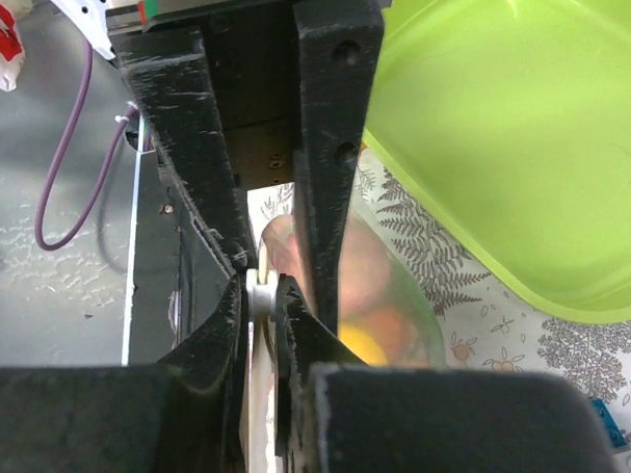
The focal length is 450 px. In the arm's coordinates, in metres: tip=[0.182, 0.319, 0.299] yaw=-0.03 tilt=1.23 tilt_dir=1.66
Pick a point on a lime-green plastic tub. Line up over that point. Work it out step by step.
Lime-green plastic tub: at (535, 120)
Spot straight below the gripper: (368, 347)
Error right in the picture ≈ 0.172 m
Error up in the picture ≈ 0.203 m
Picture right, in the arm's axes = (cos(yaw), sin(yaw)) = (cos(-0.03), sin(-0.03)) = (1.000, -0.030)
Picture up, in the arm's axes = (-sin(yaw), cos(yaw)) = (0.030, 1.000)
Move = error right · picture right + error up · picture up = 0.172 · (1.000, -0.030) + 0.203 · (0.030, 1.000) = (0.178, 0.198) m
New position = tip + move = (0.182, 0.319) + (0.178, 0.198) = (0.360, 0.517) m
Length of the move = √(0.178² + 0.198²) = 0.266 m
Lined up already (within 0.02 m)? 0.266 ≥ 0.02, so no
